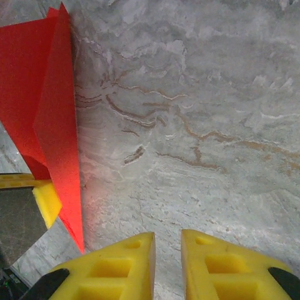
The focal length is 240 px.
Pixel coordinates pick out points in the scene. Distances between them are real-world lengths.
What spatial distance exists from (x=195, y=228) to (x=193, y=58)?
0.093m

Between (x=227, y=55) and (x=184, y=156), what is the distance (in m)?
0.057

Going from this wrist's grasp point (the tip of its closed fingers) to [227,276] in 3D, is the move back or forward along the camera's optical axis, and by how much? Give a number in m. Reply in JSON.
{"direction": "back", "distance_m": 0.034}

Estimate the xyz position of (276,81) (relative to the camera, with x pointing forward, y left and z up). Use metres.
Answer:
(0.096, -0.052, 0.028)

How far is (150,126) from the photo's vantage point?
0.152 m

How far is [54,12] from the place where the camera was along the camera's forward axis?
0.209m

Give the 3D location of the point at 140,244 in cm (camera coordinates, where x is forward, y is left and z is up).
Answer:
(8.0, 0.3, -3.1)

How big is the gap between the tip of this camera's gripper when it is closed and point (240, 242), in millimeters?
47

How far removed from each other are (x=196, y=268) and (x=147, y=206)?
0.338 feet

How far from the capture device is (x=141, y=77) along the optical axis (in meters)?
0.152

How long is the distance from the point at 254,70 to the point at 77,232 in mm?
201

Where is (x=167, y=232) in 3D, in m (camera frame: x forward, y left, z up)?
(0.155, -0.011, -0.053)

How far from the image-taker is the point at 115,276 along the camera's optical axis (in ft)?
0.242

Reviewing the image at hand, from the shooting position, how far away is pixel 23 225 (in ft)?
0.582

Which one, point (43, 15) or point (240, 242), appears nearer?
point (240, 242)

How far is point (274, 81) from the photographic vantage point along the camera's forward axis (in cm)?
9.6

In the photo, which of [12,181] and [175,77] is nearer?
[175,77]

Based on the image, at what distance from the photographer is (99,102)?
0.618ft

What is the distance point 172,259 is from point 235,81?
4.50 inches

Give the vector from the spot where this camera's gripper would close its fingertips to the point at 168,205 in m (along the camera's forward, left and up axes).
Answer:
(0.058, -0.004, 0.001)

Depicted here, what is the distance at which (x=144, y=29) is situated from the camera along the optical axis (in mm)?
145

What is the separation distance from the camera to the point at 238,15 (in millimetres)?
103

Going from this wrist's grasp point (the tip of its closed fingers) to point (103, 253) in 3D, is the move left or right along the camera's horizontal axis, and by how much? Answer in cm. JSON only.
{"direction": "left", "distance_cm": 2.1}

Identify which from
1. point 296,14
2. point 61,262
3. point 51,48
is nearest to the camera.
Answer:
point 296,14

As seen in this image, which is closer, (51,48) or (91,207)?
(51,48)

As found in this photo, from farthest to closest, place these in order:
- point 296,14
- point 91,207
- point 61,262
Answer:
point 61,262 → point 91,207 → point 296,14
